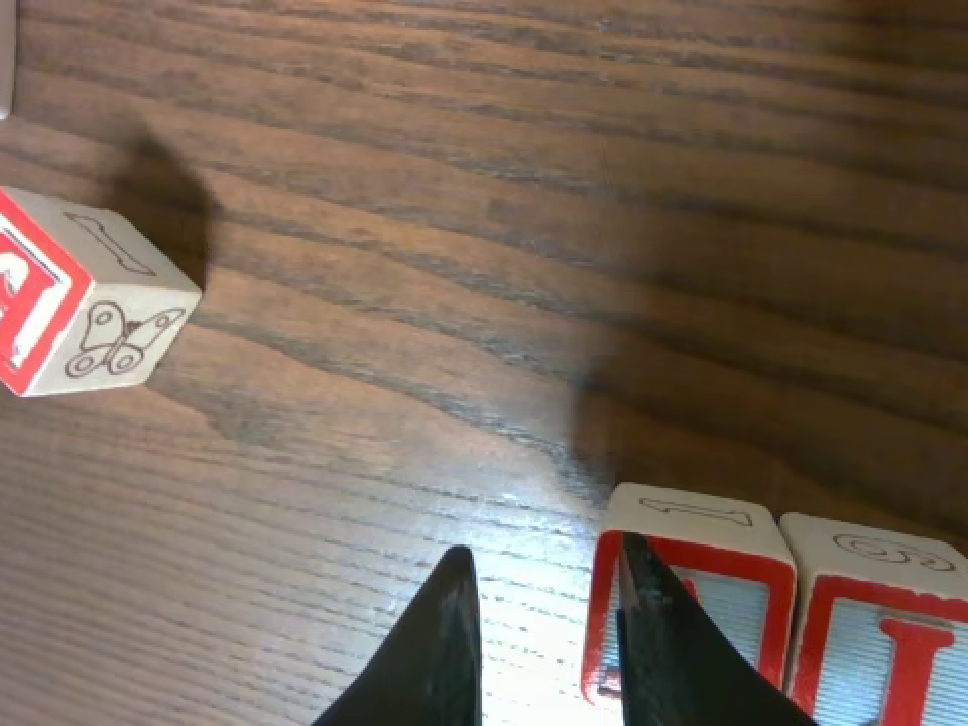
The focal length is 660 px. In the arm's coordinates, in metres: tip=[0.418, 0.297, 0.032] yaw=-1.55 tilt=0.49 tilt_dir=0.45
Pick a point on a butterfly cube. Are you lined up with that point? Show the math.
Butterfly cube: at (912, 646)
Spot straight below the gripper: (568, 535)
Gap right in the image: about 0.054 m
Gap up in the image: about -0.005 m
Image right, in the arm's axes = (cos(yaw), sin(yaw)) = (cos(-1.55), sin(-1.55)) = (0.021, -1.000)
Image up, in the arm's axes = (-sin(yaw), cos(yaw)) = (1.000, 0.021)
Move = gap right * image right + gap up * image up = 0.054 * (0.021, -1.000) + (-0.005) * (1.000, 0.021) = (-0.004, -0.054) m
New position = tip + move = (0.418, 0.297) + (-0.004, -0.054) = (0.414, 0.243) m
Length of the move = sqrt((-0.004)^2 + (-0.054)^2) = 0.054 m
Lined up (within 0.02 m)? 0.054 >= 0.02, so no
